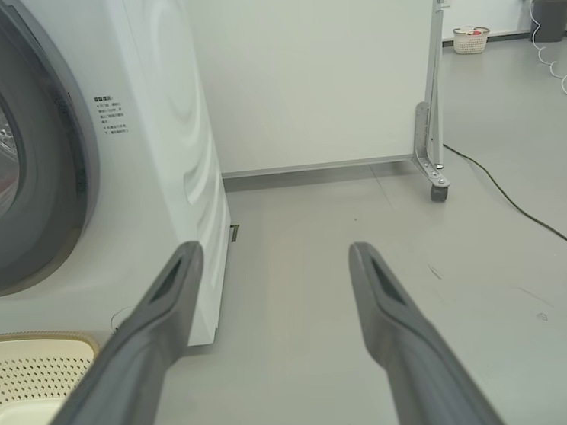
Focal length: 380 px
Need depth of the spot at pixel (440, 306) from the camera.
68.3 cm, roughly.

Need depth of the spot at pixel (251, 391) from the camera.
55.1 cm, roughly.

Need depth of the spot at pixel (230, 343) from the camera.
63.5 cm, roughly.

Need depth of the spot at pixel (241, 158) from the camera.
104.2 cm, roughly.

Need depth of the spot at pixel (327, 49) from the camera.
89.2 cm, roughly.

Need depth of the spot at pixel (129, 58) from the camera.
38.0 cm, roughly.

